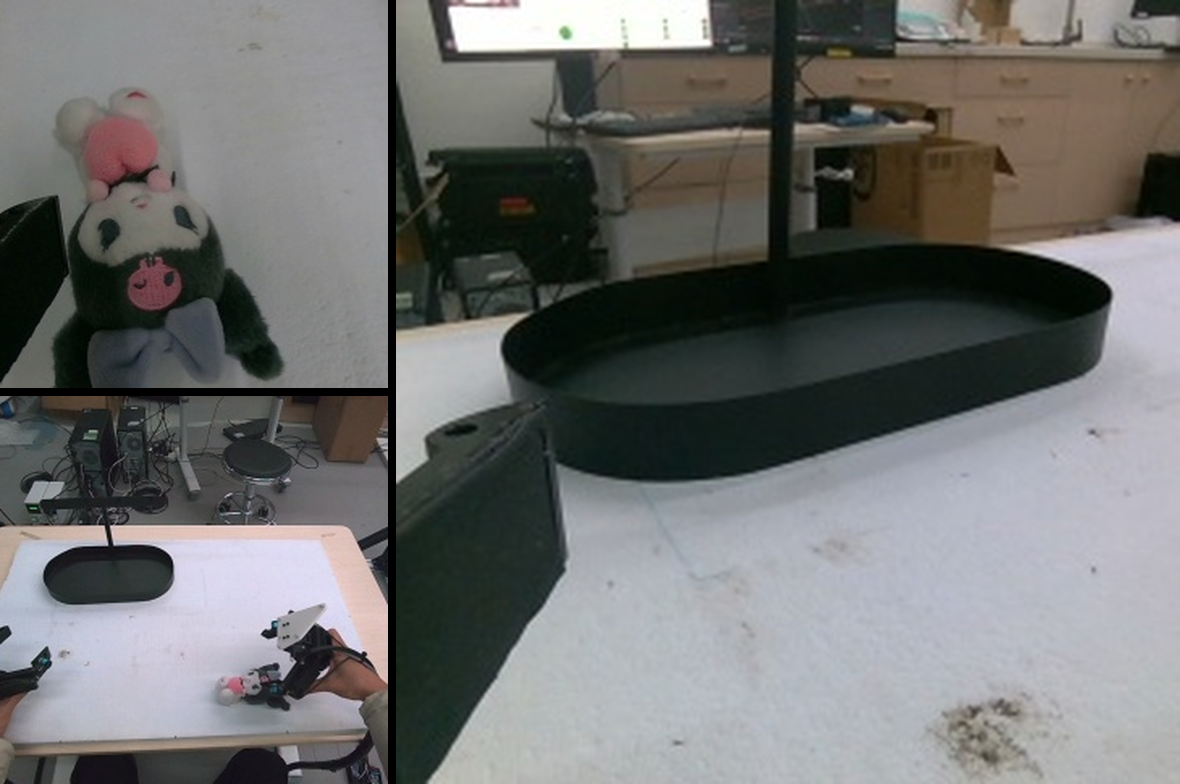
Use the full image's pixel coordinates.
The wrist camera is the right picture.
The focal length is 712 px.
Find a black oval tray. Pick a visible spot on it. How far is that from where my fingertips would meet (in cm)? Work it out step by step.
Where the fingertips would meet: pixel (888, 439), depth ≈ 11.4 cm
Black oval tray: pixel (822, 351), depth ≈ 36.2 cm
Ahead = object depth − fingertip depth = 36.2 − 11.4 = 24.8 cm
Right of the fingertips ≈ -1.2 cm
Down from the fingertips ≈ -2.8 cm
Straight-line distance = √(ahead² + right² + down²) = √(24.8² + (-1.2)² + (-2.8)²) = 25.0 cm
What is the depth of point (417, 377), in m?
0.34
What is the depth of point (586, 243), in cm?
270.4
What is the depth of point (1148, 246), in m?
0.57
